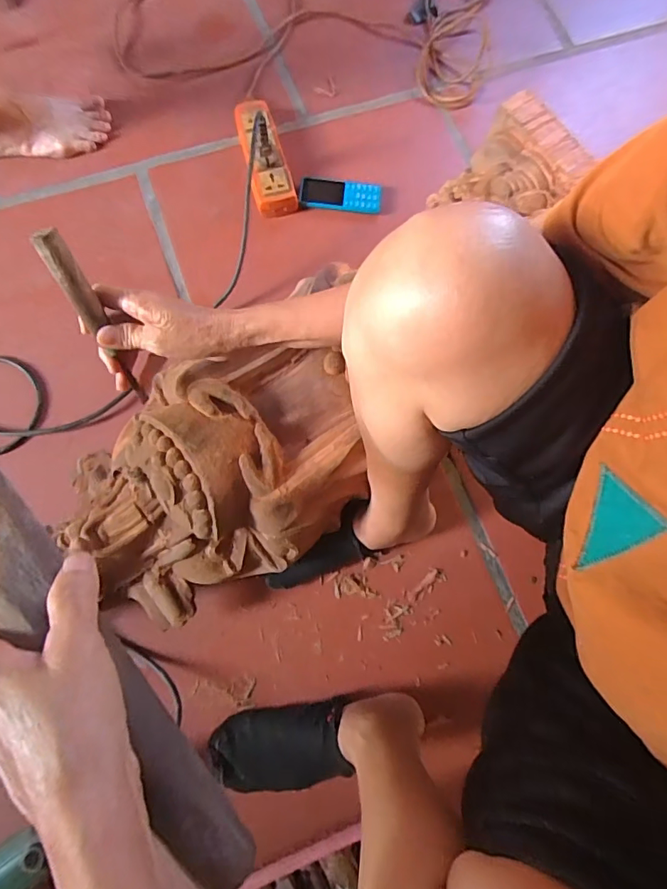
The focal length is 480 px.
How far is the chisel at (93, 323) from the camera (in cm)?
42.7
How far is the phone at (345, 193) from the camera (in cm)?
75.0
